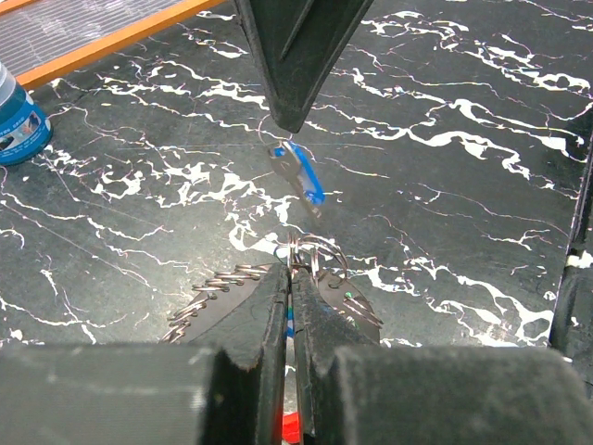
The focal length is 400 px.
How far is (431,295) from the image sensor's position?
0.256 meters

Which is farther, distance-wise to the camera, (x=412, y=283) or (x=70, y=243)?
(x=70, y=243)

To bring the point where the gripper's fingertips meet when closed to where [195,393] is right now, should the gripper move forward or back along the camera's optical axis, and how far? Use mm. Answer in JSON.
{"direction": "back", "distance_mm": 118}

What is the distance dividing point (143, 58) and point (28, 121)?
139 millimetres

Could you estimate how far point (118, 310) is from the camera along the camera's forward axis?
10.58 inches

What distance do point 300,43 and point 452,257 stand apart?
0.171 metres

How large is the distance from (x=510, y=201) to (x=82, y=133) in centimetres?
37.0

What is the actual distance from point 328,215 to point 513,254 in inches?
5.04

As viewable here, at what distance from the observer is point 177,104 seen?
0.380 m

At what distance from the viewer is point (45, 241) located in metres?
0.306

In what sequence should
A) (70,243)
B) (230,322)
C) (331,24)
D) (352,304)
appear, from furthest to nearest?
(70,243)
(331,24)
(352,304)
(230,322)

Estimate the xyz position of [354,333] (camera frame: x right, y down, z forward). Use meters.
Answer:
(0.012, 0.023, 0.084)

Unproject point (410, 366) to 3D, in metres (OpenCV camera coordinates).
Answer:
(0.009, 0.012, 0.032)

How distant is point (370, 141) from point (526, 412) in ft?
1.038

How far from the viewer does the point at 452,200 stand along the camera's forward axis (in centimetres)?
29.4

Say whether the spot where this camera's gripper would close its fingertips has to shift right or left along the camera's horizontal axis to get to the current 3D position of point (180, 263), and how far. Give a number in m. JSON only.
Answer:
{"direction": "left", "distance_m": 0.080}

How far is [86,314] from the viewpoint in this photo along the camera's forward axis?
269 millimetres

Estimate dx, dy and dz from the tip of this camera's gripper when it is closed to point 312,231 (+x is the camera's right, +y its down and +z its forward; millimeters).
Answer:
(14, -13, 141)

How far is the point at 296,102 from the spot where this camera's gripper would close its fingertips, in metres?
0.092

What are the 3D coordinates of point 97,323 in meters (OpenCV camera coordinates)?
(-0.133, 0.067, 0.265)

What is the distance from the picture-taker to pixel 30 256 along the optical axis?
300 millimetres

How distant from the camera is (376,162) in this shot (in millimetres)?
320

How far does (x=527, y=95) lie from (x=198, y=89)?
0.983 ft

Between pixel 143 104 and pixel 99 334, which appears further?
pixel 143 104

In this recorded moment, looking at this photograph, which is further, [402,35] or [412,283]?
[402,35]

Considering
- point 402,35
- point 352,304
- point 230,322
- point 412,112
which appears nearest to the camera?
point 230,322

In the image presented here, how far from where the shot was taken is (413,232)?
283 mm
